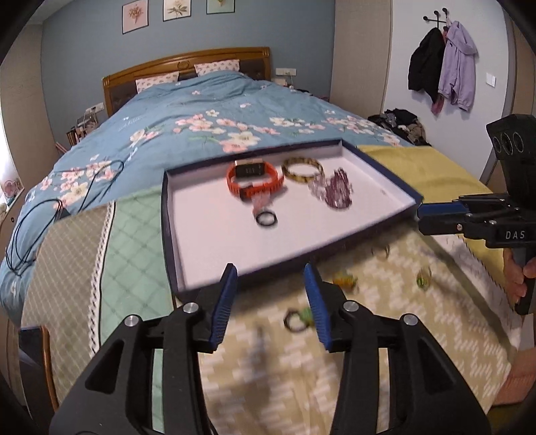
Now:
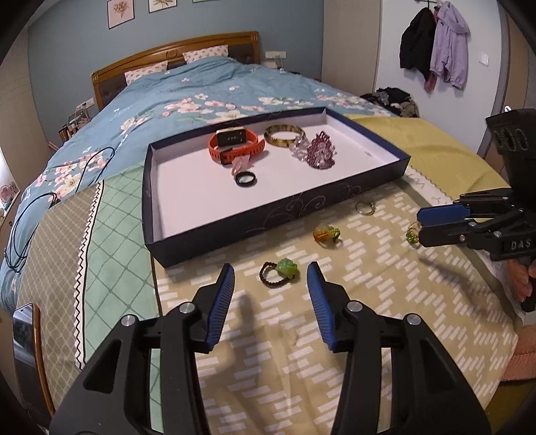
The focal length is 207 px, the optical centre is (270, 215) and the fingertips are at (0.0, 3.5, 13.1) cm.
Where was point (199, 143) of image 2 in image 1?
[215, 172]
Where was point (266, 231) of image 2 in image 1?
[288, 276]
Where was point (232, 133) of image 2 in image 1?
[250, 166]
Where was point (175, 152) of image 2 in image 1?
[190, 180]
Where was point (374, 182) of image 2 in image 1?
[389, 224]
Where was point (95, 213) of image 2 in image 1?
[107, 239]
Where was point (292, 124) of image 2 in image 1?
[309, 157]
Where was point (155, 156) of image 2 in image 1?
[170, 183]
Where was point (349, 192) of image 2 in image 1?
[366, 236]
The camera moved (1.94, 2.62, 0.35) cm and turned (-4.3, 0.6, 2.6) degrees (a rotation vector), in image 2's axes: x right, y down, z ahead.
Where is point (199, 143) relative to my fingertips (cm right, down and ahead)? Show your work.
Match in image 1: (215, 172)
Lens distortion: too large to triangulate
Depth by eye ~ 26.9 cm
Right of the camera ~ -10.1 cm
Down from the camera ~ -10.3 cm
Offset = (right, down, depth) - fingertips = (-10.1, -10.3, 26.9) - (0.0, 3.5, 13.1) = (-10.1, -13.8, 13.8) cm
Between the fingers? no
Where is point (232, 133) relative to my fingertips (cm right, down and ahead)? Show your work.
Match in image 1: (250, 166)
Lens distortion: too large to triangulate
Depth by eye ~ 26.4 cm
Right of the camera ~ -5.2 cm
Down from the camera ~ -11.2 cm
Offset = (right, down, depth) - fingertips = (-5.2, -11.2, 26.4) - (0.0, 3.5, 13.1) = (-5.2, -14.7, 13.3) cm
Between the fingers? no
